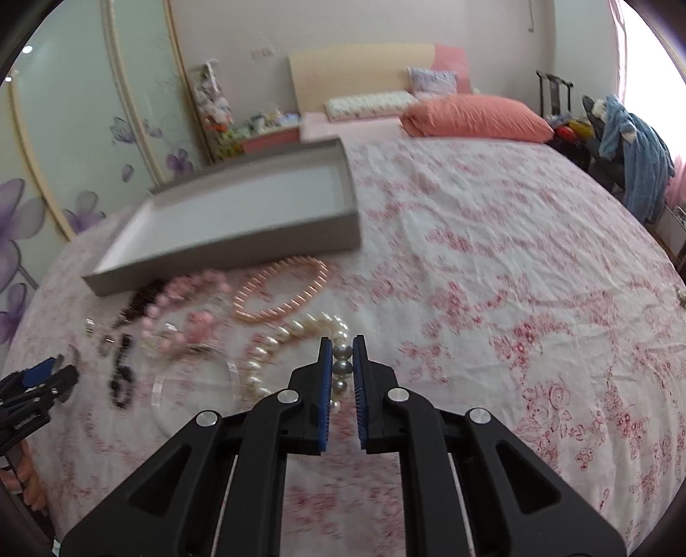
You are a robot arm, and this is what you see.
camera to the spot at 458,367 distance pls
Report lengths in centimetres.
Around 12.8 cm.
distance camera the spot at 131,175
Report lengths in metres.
Around 1.037 m.
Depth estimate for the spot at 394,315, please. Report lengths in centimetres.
Around 15.9 cm.
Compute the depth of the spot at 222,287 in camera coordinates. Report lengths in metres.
Around 0.184 m.
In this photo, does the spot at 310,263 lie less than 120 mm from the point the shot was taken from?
Nope.
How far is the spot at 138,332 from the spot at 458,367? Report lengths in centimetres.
Around 24.4 cm.
